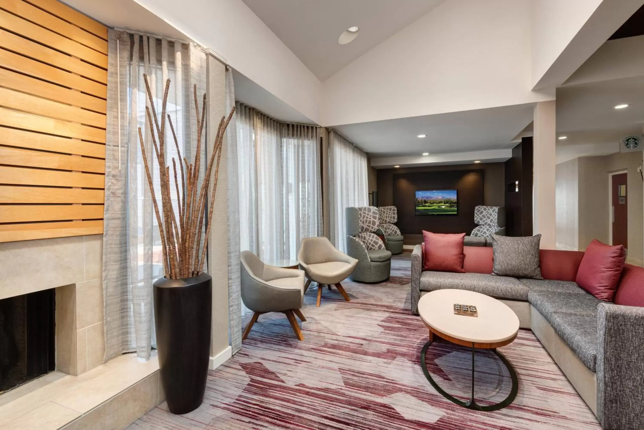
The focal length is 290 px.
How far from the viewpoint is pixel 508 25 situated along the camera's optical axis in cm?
356

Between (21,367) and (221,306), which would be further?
(221,306)

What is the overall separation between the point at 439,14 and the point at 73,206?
466cm

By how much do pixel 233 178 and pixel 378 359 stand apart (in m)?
1.99

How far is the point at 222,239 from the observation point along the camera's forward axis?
2.43 metres

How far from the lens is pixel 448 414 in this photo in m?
1.76

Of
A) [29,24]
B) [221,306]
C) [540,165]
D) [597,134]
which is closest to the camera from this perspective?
[29,24]

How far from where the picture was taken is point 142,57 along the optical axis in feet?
7.02

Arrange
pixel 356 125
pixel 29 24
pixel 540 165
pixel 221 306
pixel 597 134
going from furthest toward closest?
pixel 597 134 → pixel 356 125 → pixel 540 165 → pixel 221 306 → pixel 29 24

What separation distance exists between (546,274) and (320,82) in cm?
397

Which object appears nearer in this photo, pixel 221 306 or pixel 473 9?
pixel 221 306

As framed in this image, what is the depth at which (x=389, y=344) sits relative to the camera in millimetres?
2623

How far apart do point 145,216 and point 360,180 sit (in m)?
5.34

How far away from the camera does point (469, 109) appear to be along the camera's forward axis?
382 cm

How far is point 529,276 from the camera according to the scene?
3158mm

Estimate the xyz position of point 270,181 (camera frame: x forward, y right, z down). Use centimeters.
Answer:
(389, -70, -45)

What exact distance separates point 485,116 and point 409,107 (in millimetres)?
1106

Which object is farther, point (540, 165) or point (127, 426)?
point (540, 165)

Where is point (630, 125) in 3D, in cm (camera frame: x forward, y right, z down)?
(521, 562, -163)

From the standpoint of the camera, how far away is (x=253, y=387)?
2045 millimetres

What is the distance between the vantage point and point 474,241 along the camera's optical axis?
13.7ft

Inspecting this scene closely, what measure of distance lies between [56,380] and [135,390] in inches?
19.7

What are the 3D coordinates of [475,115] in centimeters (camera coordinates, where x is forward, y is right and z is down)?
(409, 219, -142)
